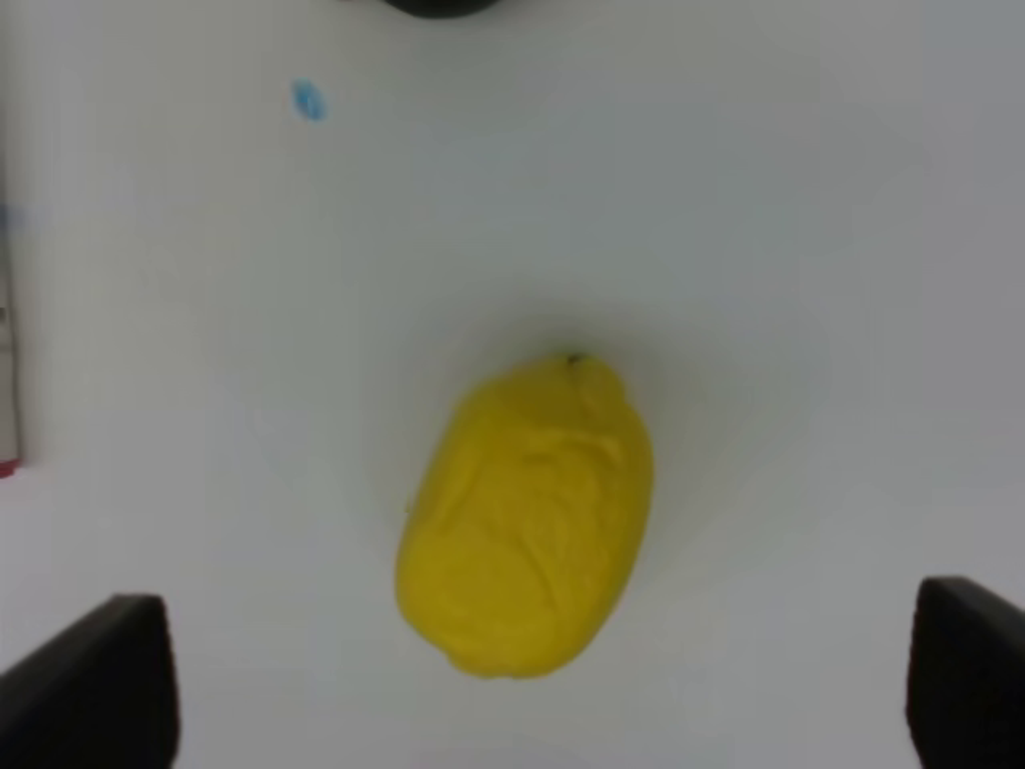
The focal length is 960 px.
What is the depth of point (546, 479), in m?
0.234
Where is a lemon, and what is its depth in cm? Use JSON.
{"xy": [527, 513], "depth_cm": 23.3}
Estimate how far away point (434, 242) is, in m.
0.280
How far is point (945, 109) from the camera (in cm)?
27.7
